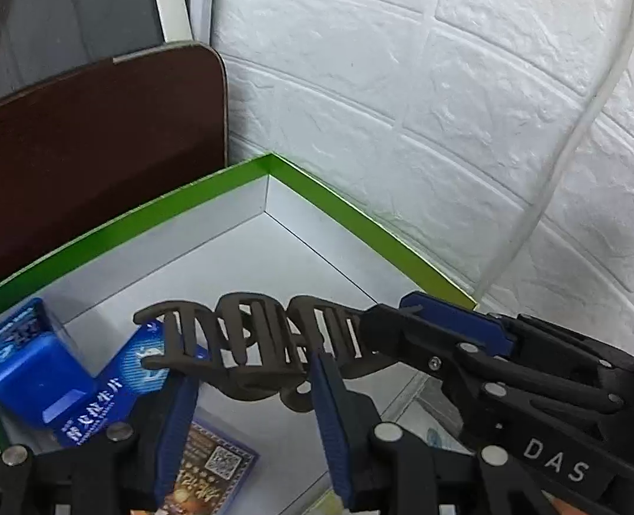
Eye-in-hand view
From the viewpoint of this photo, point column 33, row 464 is 2.0 inches away.
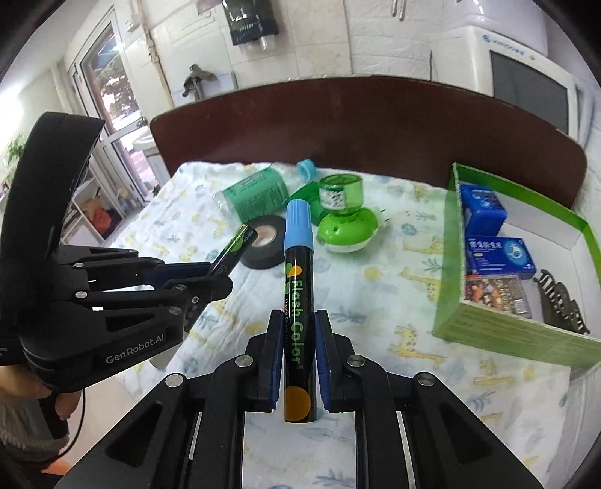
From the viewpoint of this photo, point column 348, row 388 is 2.7 inches away.
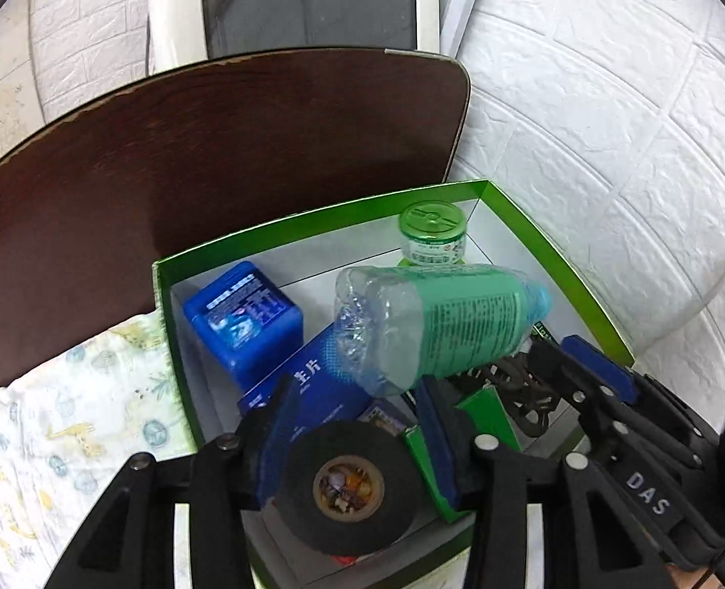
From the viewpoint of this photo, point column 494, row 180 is 9.9 inches away.
